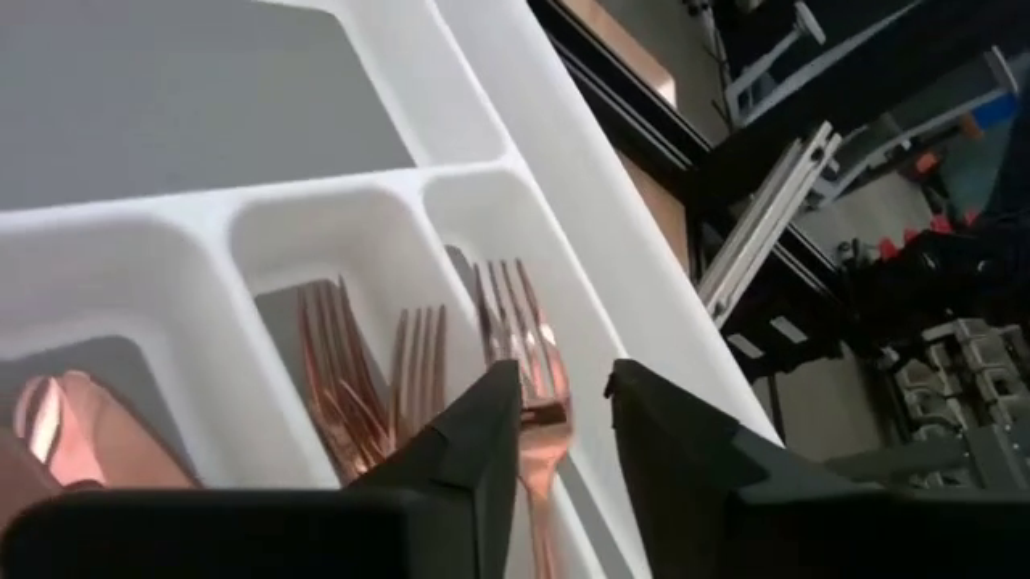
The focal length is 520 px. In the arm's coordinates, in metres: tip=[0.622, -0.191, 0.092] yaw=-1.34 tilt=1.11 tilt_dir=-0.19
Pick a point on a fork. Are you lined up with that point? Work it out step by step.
Fork: pixel (366, 428)
Where the gripper would land if lowered vertically: (388, 473)
Offset right in the picture ≈ -0.016 m
Offset up in the picture ≈ 0.006 m
Picture right, in the arm's axes = (cos(yaw), sin(yaw)) = (cos(-1.34), sin(-1.34)) = (0.229, -0.973)
Picture up, in the arm's axes = (-sin(yaw), cos(yaw)) = (0.973, 0.229)
Move = offset right × picture right + offset up × picture up = -0.016 × (0.229, -0.973) + 0.006 × (0.973, 0.229) = (0.002, 0.017) m
Target = tip + move = (0.622, -0.191) + (0.002, 0.017) = (0.624, -0.174) m
Distance to move = √(0.002² + 0.017²) = 0.017 m
Lined up (within 0.02 m)? 0.017 < 0.02, so yes
